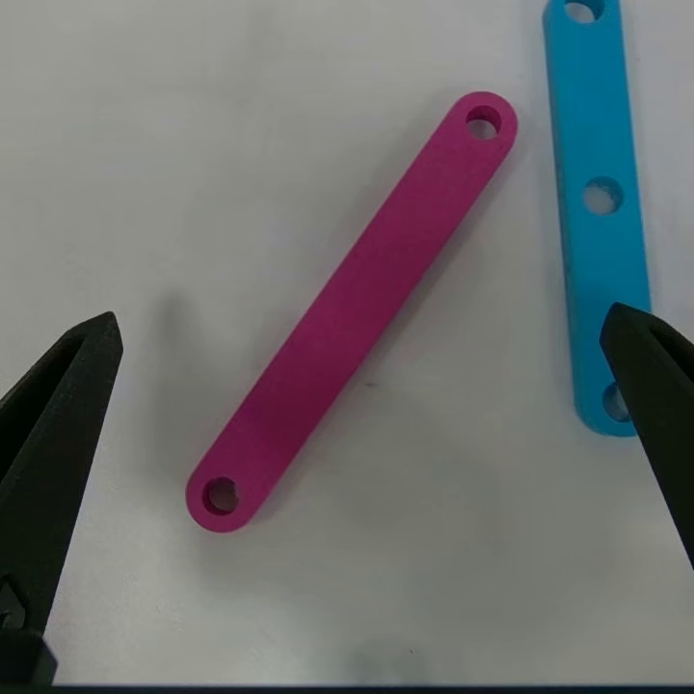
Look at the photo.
If this photo were flipped left to right, which half would the blue plastic strip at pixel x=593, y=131 appear in, left or right?
left
In an unmirrored copy of the camera image, which side of the pink bar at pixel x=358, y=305 would the blue plastic strip appear on: left or right?
right
